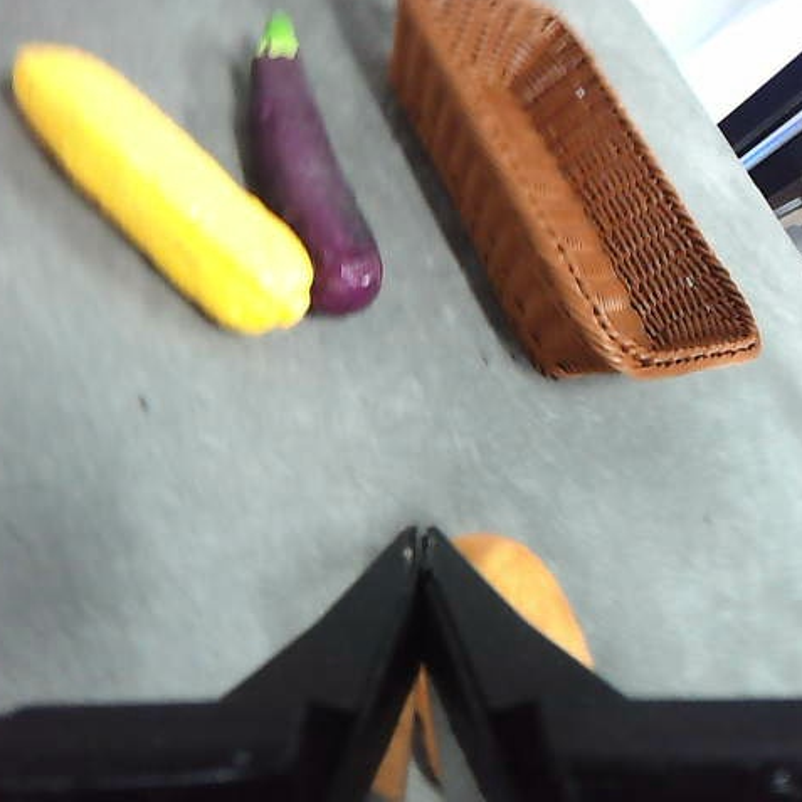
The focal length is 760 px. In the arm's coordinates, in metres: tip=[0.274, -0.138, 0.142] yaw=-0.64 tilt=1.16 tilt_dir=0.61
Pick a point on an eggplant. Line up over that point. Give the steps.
Eggplant: at (300, 180)
Where the gripper would land: (146, 738)
Offset right in the picture ≈ 0.001 m
Offset up in the picture ≈ 0.216 m
Picture right, in the arm's axes = (cos(yaw), sin(yaw)) = (cos(-0.64), sin(-0.64)) = (0.802, -0.597)
Picture up, in the arm's axes = (-sin(yaw), cos(yaw)) = (0.597, 0.802)
Move = offset right × picture right + offset up × picture up = 0.001 × (0.802, -0.597) + 0.216 × (0.597, 0.802) = (0.130, 0.173) m
Goal = tip + move = (0.274, -0.138) + (0.130, 0.173) = (0.404, 0.035) m
Distance to move = √(0.130² + 0.173²) = 0.216 m
Lined up before the move (within 0.02 m)? 0.216 ≥ 0.02, so no
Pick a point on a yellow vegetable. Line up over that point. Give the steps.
Yellow vegetable: at (229, 254)
Where the gripper would land: (146, 738)
Offset right in the picture ≈ -0.020 m (as if seen from straight overhead; perspective puts the point's pixel right of the landing spot)
Offset up in the picture ≈ 0.153 m
Picture right, in the arm's axes = (cos(yaw), sin(yaw)) = (cos(-0.64), sin(-0.64)) = (0.802, -0.597)
Picture up, in the arm's axes = (-sin(yaw), cos(yaw)) = (0.597, 0.802)
Move = offset right × picture right + offset up × picture up = -0.020 × (0.802, -0.597) + 0.153 × (0.597, 0.802) = (0.075, 0.135) m
Goal = tip + move = (0.274, -0.138) + (0.075, 0.135) = (0.349, -0.003) m
Distance to move = √(0.075² + 0.135²) = 0.154 m
Lined up before the move (within 0.02 m)? 0.154 ≥ 0.02, so no
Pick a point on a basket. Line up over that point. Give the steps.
Basket: at (606, 276)
Where the gripper would land: (146, 738)
Offset right in the picture ≈ 0.234 m
Offset up in the picture ≈ 0.330 m
Picture right, in the arm's axes = (cos(yaw), sin(yaw)) = (cos(-0.64), sin(-0.64)) = (0.802, -0.597)
Picture up, in the arm's axes = (-sin(yaw), cos(yaw)) = (0.597, 0.802)
Move = offset right × picture right + offset up × picture up = 0.234 × (0.802, -0.597) + 0.330 × (0.597, 0.802) = (0.385, 0.125) m
Goal = tip + move = (0.274, -0.138) + (0.385, 0.125) = (0.659, -0.013) m
Distance to move = √(0.385² + 0.125²) = 0.405 m
Lined up before the move (within 0.02 m)? 0.405 ≥ 0.02, so no
